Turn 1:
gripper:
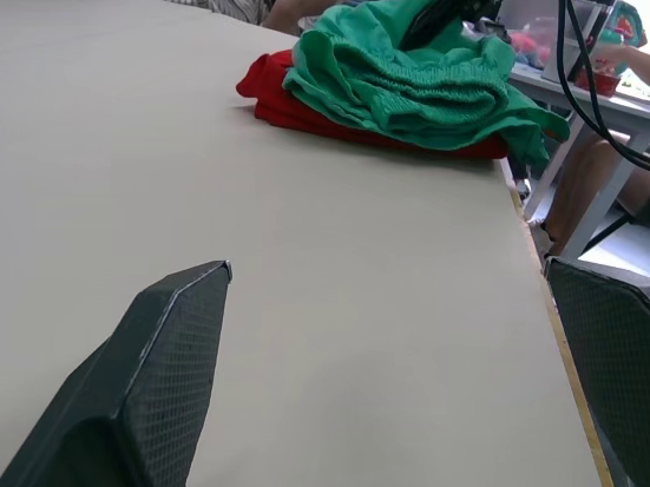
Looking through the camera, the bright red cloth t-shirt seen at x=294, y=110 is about 342 mm away.
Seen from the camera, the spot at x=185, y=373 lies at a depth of 74 mm.
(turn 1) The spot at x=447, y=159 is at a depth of 370 mm.
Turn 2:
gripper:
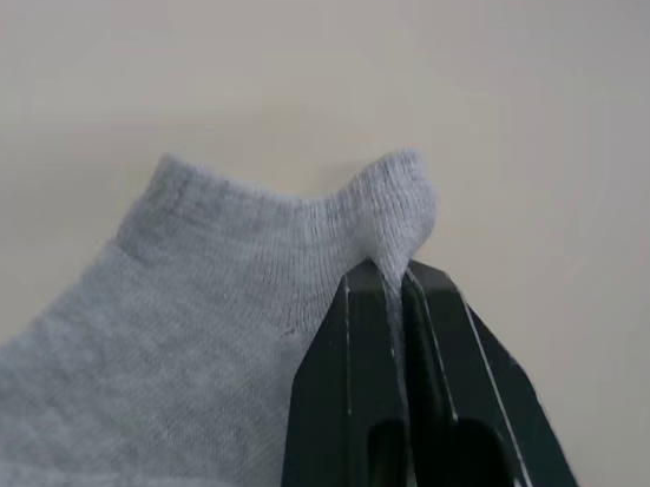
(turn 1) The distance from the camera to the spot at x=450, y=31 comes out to 426 mm.
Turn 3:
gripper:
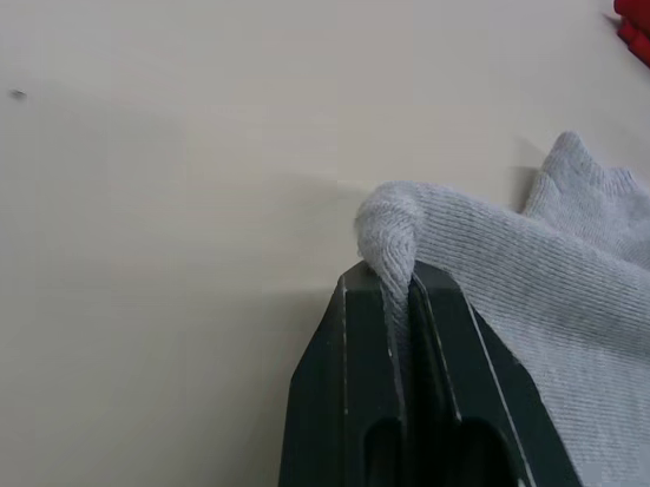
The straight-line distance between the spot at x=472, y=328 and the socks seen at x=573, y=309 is 56 mm.
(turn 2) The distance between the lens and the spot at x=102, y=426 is 84 mm.
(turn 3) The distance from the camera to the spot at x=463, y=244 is 99 mm.
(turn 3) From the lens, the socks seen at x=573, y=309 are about 109 mm away.
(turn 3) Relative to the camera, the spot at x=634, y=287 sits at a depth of 116 mm.
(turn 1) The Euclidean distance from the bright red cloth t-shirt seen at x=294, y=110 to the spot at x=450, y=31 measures 191 mm.
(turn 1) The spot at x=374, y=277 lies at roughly 207 mm from the camera.
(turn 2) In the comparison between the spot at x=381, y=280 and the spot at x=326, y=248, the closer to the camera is the spot at x=381, y=280.
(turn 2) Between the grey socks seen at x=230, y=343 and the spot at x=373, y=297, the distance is 35 mm.
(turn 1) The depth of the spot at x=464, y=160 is 377 mm.
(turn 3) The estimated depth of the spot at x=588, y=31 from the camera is 310 mm.
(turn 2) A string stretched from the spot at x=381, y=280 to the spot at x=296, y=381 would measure 24 mm.
